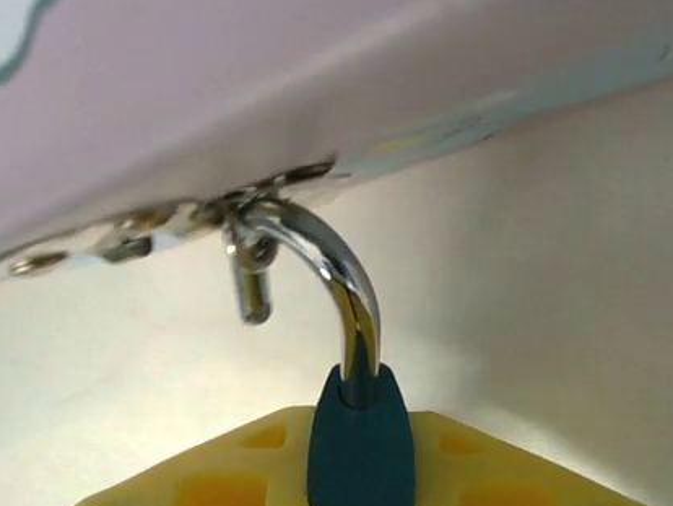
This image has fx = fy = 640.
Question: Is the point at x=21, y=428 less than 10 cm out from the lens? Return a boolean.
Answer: false

